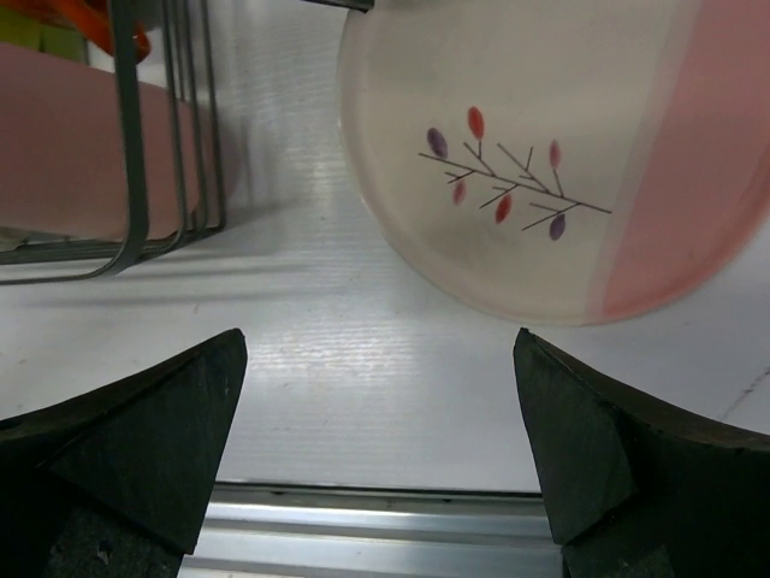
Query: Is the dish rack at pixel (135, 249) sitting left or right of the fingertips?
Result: left
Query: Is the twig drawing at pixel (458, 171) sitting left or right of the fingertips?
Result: right
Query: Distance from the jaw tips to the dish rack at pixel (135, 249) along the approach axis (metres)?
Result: 0.041
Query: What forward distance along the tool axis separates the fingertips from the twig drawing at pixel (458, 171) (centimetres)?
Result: 12.6
